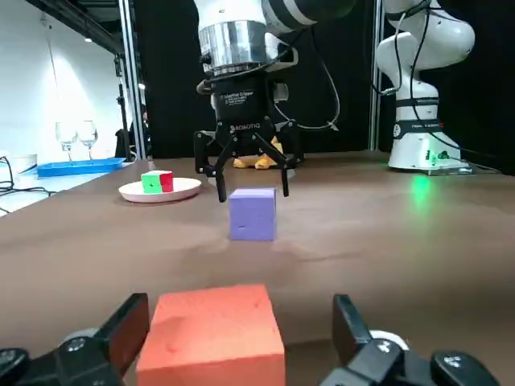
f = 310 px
1. If a fog effect that thickens with distance were added to this image, which of the orange foam square block located at <215, 337> or the purple block located at <251, 205> would stay more clearly visible?
The orange foam square block
2. Were both items moved onto the same ray from the camera without changing their distances, which would be the occluded one, the purple block located at <251, 205> or the orange foam square block located at <215, 337>?
The purple block
